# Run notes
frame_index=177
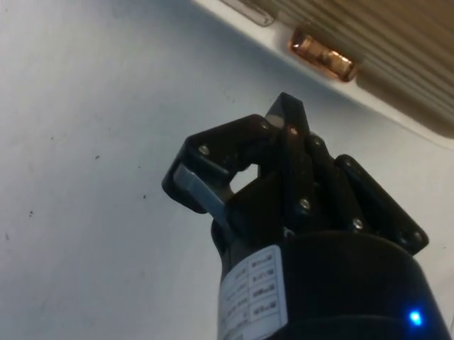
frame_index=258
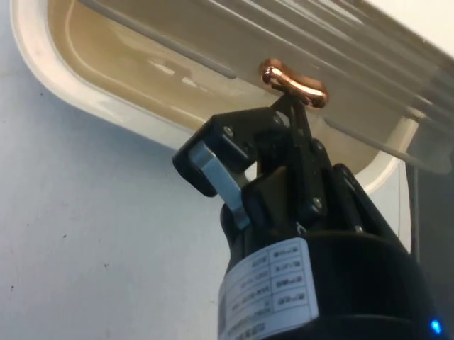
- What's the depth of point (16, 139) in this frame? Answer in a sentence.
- From where the picture was taken, point (16, 139) is about 44.4 cm away.
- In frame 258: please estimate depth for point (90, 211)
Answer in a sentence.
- The estimated depth of point (90, 211) from the camera is 48.0 cm.
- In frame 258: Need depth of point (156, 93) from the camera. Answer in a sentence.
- Judging by eye, point (156, 93) is 45.6 cm from the camera.
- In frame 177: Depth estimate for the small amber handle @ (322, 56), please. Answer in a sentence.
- From the lens, the small amber handle @ (322, 56) is about 24.5 cm away.
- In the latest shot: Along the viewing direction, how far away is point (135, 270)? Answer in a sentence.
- The estimated depth of point (135, 270) from the camera is 51.0 cm.
